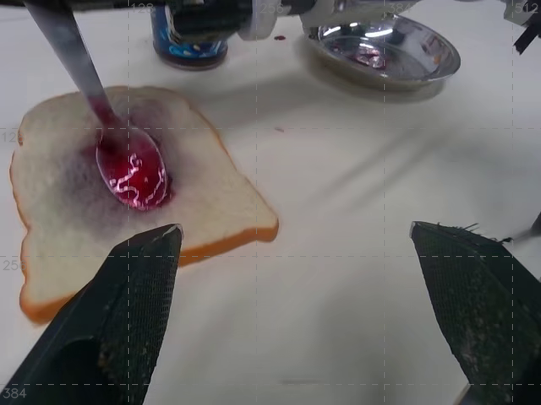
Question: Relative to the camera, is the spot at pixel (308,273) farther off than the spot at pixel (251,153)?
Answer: no

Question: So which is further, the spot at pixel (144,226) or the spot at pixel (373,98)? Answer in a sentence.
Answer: Between the spot at pixel (144,226) and the spot at pixel (373,98), the greater distance from the camera belongs to the spot at pixel (373,98).

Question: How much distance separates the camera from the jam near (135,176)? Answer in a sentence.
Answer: The picture puts the jam near (135,176) at a depth of 0.154 metres.

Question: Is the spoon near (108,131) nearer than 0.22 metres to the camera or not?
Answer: yes

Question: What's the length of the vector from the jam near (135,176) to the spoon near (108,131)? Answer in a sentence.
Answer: Measured in 3D, the distance from the jam near (135,176) to the spoon near (108,131) is 0.034 metres.

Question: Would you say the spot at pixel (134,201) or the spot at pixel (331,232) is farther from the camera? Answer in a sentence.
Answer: Depth comparison of the spot at pixel (134,201) and the spot at pixel (331,232): the farther is the spot at pixel (331,232).

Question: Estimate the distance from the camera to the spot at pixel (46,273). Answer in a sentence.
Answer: The range from the camera to the spot at pixel (46,273) is 0.131 metres.

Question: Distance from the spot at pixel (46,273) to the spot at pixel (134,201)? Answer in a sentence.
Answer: Between the spot at pixel (134,201) and the spot at pixel (46,273), the distance is 0.045 metres.

